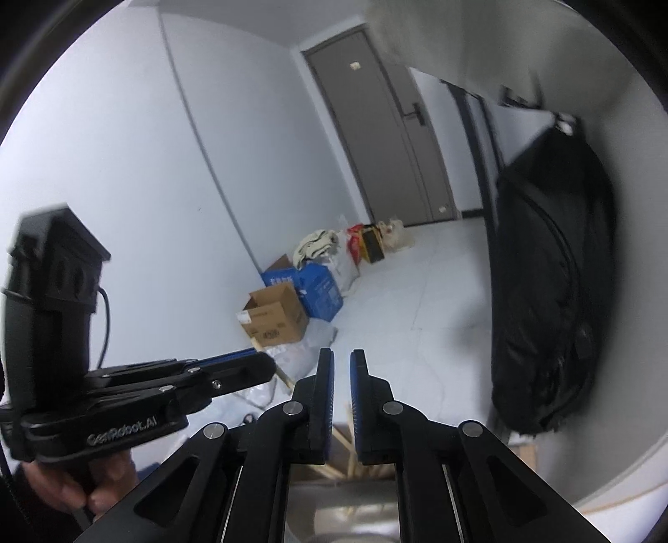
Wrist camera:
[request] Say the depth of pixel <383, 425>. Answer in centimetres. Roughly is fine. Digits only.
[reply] 7
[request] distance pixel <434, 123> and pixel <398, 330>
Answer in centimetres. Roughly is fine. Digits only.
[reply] 176
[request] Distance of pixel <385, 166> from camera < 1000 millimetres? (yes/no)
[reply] no
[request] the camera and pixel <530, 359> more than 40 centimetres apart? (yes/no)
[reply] no
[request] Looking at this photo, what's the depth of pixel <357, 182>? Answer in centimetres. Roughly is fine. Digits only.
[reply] 235
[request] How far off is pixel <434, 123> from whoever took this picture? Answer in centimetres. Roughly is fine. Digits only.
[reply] 173
